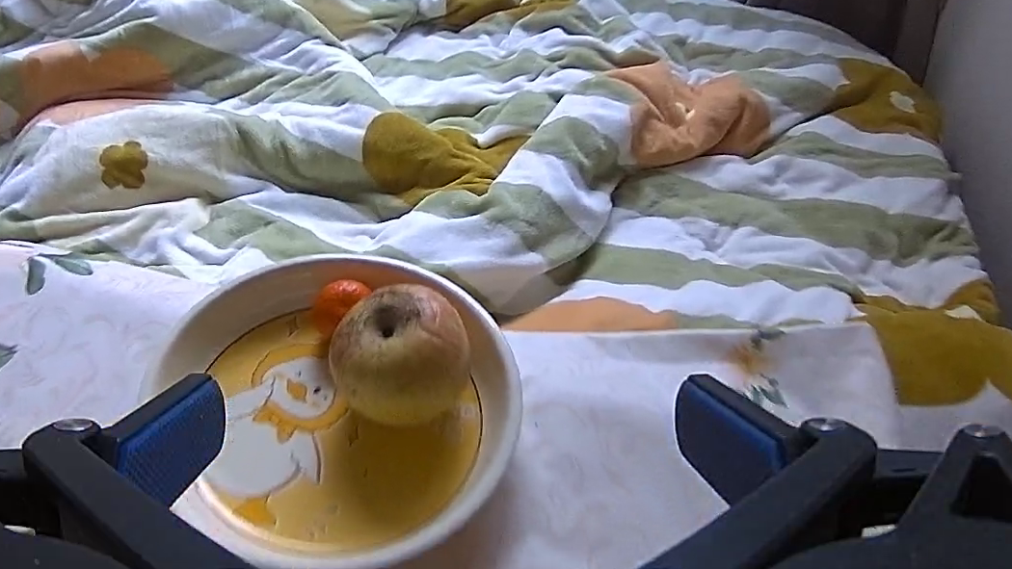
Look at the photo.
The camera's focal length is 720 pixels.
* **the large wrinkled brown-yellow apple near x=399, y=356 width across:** 68 millimetres.
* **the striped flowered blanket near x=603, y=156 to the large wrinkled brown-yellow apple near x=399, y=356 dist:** 514 millimetres.
